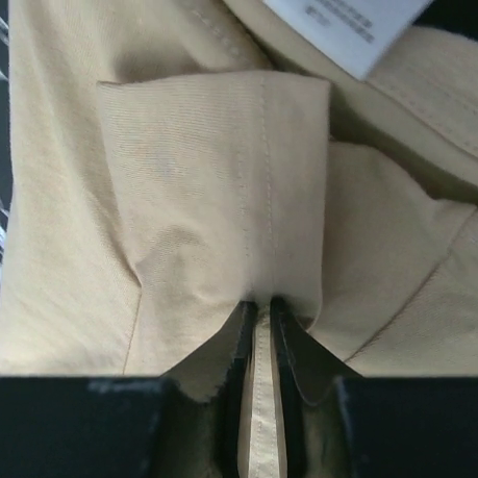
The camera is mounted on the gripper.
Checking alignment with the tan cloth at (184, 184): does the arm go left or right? left
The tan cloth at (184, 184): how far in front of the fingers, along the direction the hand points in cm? 2.8 centimeters
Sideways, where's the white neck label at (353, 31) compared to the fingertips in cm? 2.4 centimeters right
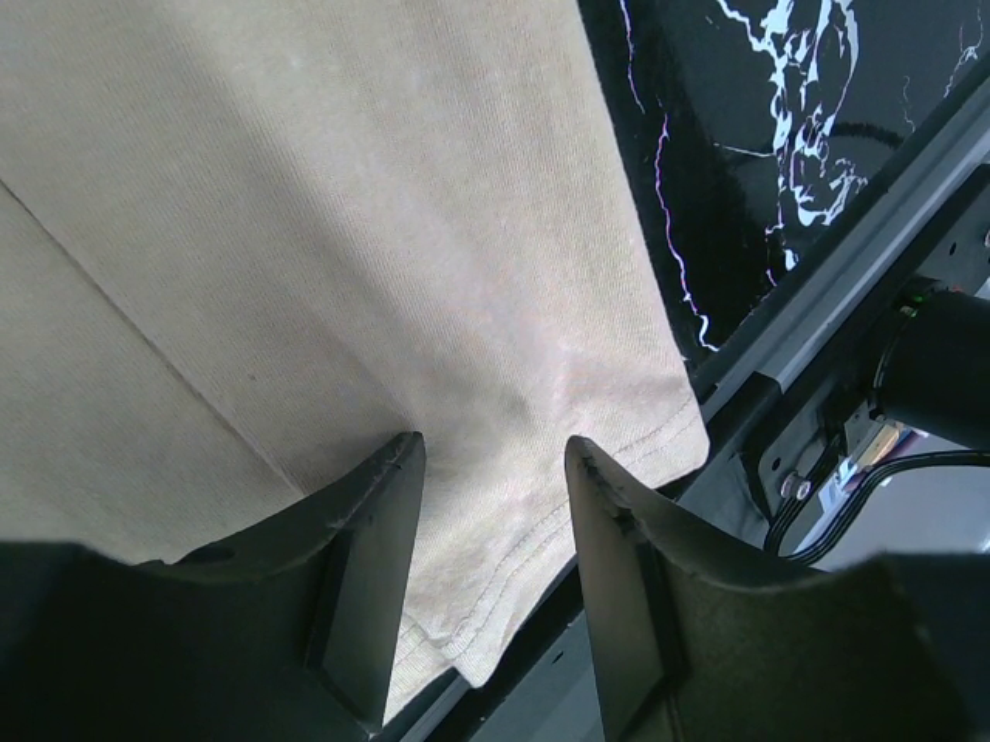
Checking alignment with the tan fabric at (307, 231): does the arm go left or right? left
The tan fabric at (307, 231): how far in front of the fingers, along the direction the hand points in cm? 1.8 centimeters
